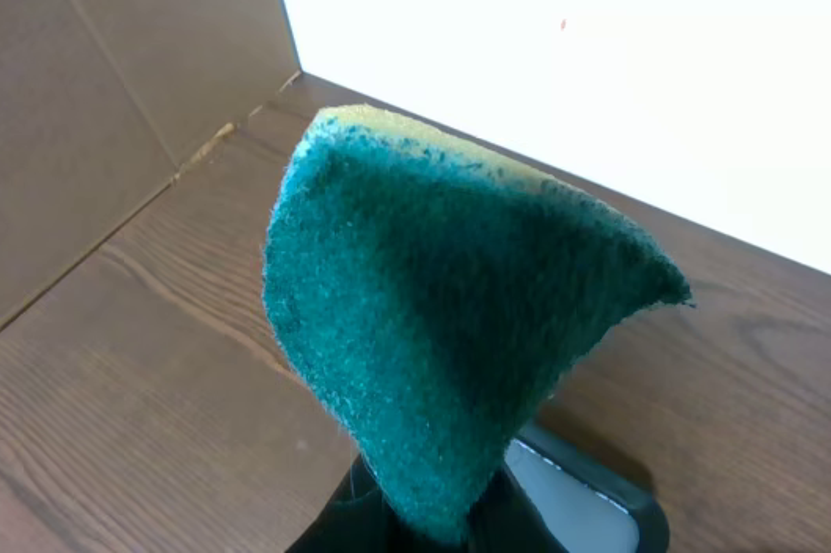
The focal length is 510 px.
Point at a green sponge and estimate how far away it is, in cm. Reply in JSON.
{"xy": [459, 272], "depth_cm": 6.5}
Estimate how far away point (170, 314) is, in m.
0.49
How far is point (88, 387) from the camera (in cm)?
45.5
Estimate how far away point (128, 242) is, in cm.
54.5
